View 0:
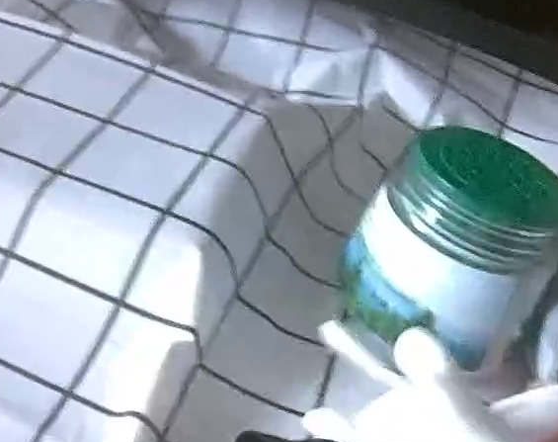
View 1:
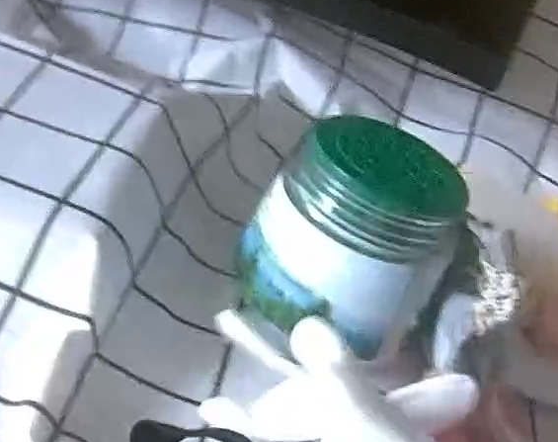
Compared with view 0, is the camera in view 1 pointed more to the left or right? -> right
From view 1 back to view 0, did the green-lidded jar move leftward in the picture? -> no
